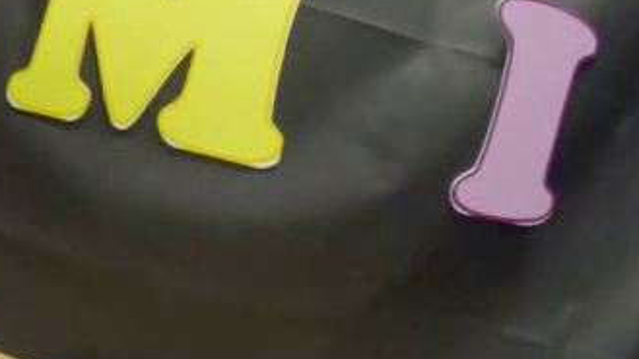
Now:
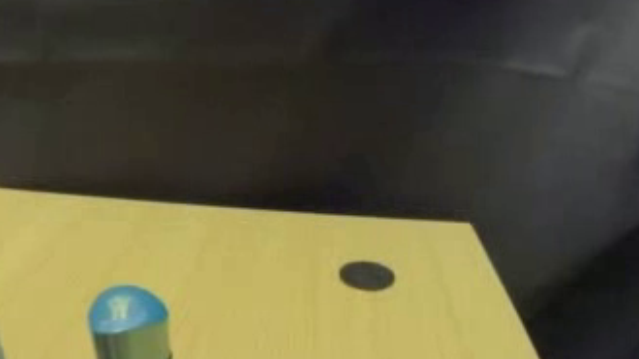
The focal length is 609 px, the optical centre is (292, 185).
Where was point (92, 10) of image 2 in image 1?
[152, 231]
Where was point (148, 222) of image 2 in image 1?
out of view
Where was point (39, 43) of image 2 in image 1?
[87, 245]
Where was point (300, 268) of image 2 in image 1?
out of view
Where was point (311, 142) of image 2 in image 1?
out of view
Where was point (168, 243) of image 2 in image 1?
out of view
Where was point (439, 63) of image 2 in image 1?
[453, 329]
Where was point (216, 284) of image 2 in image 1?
out of view
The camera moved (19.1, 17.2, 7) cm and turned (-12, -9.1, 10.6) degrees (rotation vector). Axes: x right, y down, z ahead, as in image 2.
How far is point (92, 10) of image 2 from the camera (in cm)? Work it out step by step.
In image 1: (152, 231)
Lens distortion: too large to triangulate
Depth ≈ 69.2 cm
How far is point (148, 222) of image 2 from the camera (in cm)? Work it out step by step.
In image 1: out of view, so can't triangulate
Depth ≈ 72.9 cm
